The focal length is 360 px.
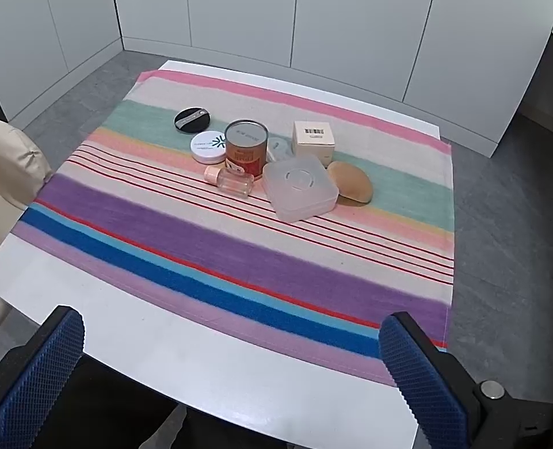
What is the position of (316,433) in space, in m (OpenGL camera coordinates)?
(0.044, -0.199, -0.295)

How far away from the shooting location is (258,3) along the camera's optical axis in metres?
1.163

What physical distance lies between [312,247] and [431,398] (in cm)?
34.0

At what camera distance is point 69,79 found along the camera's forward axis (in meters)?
1.298

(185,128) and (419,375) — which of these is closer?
(419,375)

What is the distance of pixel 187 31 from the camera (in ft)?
4.476

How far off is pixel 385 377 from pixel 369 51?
1173 mm

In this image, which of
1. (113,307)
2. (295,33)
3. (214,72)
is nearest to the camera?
(113,307)

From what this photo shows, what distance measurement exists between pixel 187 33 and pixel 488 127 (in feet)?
4.354

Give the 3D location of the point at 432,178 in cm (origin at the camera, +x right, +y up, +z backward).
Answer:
(24.1, 6.7, -50.4)

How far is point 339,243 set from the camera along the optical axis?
1.388ft

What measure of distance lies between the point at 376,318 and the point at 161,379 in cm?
23.2

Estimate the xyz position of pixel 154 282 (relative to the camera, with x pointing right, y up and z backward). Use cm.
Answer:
(-13.3, -6.5, -37.0)

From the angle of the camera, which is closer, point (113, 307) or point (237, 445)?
point (237, 445)

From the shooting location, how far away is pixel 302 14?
3.747 feet

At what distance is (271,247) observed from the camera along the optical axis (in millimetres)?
411

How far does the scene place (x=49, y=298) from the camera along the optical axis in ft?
1.119

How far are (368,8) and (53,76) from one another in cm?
129.5

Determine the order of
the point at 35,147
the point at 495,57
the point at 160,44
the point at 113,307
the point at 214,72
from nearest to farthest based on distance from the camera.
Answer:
the point at 113,307 → the point at 35,147 → the point at 214,72 → the point at 495,57 → the point at 160,44

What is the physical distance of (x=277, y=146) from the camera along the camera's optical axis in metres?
0.493

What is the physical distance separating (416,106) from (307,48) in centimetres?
47.9

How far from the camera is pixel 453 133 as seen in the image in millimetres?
1279

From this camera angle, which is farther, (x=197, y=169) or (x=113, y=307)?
(x=197, y=169)
